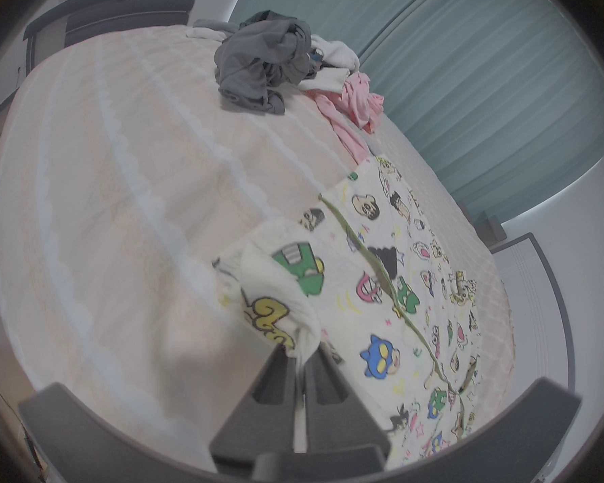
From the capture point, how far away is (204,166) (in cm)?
13.1

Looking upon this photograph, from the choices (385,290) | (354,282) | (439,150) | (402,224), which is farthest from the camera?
(439,150)

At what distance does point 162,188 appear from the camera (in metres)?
0.105

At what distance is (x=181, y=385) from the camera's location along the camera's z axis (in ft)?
0.212

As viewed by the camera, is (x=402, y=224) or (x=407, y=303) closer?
(x=407, y=303)

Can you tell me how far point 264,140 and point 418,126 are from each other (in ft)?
4.666

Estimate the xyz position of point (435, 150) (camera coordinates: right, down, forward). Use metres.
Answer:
(1.011, -0.688, 1.038)

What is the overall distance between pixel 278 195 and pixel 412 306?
0.199 m

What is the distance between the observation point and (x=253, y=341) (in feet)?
0.315

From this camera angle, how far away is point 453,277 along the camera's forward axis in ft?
0.996

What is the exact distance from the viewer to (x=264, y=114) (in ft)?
0.687

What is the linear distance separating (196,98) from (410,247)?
36.5 cm

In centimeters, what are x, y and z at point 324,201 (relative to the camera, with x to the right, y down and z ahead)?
(2.3, -4.2, 18.3)

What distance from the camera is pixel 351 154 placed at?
11.04 inches

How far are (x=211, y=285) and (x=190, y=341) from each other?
0.115 ft

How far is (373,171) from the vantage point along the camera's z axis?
0.246 meters

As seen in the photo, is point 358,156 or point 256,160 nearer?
point 256,160

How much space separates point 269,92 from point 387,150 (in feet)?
1.272

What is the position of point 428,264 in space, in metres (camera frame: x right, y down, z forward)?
(0.216, 0.039, 0.258)

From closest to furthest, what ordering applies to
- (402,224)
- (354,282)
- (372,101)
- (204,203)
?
1. (204,203)
2. (354,282)
3. (402,224)
4. (372,101)

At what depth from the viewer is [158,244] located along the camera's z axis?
9.1 cm

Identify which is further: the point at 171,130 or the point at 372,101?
the point at 372,101

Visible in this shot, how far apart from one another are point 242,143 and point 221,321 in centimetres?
16.8
